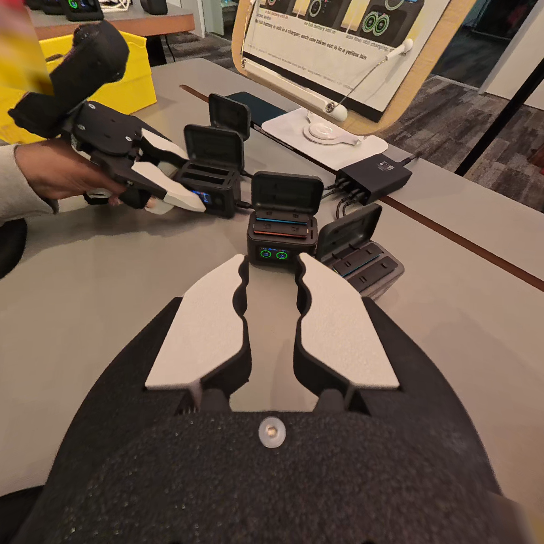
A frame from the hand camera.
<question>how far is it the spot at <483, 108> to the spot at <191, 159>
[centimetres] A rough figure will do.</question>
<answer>350</answer>
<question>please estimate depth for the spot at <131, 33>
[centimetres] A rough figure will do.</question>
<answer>56</answer>
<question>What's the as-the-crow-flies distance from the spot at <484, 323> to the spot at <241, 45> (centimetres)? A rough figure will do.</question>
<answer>54</answer>
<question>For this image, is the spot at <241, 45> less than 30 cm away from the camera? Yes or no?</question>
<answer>no</answer>
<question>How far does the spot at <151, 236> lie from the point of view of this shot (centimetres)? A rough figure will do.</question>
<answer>30</answer>
